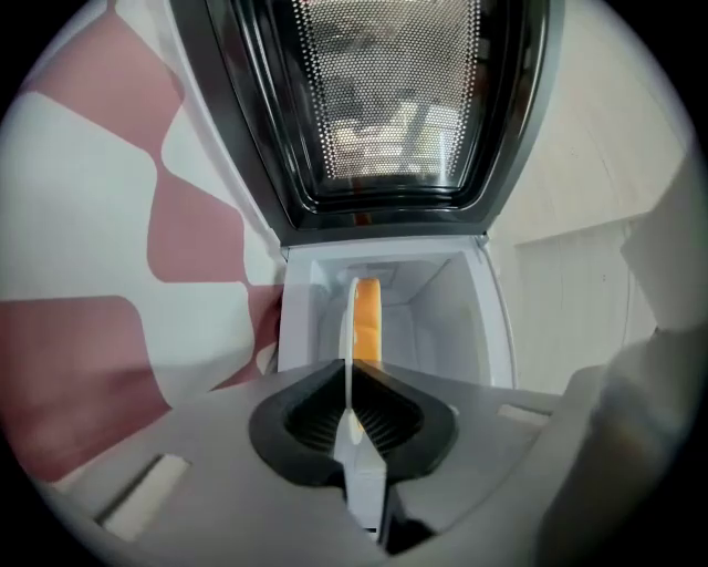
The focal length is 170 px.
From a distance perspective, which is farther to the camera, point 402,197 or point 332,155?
point 402,197

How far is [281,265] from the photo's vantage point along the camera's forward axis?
0.193 metres

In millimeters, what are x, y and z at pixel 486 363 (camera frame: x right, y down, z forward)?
(135, 84, 130)

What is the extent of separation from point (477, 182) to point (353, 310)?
0.155m

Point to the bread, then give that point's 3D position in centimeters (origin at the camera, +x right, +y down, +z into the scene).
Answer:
(366, 322), at (1.2, 3.4, 12.9)

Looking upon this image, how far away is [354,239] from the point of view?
0.172 m

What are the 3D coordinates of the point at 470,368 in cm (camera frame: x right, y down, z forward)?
(13.7, 10.2, 15.5)

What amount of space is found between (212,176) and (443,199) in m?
0.190

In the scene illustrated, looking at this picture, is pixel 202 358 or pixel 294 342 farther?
pixel 294 342

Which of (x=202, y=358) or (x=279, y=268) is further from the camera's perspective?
(x=279, y=268)

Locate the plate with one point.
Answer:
(350, 364)

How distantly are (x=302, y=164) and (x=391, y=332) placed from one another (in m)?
0.378

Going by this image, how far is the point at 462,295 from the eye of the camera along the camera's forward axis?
0.585 ft

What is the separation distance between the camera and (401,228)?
0.161 m

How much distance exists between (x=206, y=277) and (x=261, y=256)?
0.230 ft

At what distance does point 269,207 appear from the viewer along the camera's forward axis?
0.132m

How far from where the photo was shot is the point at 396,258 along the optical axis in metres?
0.185

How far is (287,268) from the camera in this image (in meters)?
0.180

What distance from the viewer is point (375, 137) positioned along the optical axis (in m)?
0.099
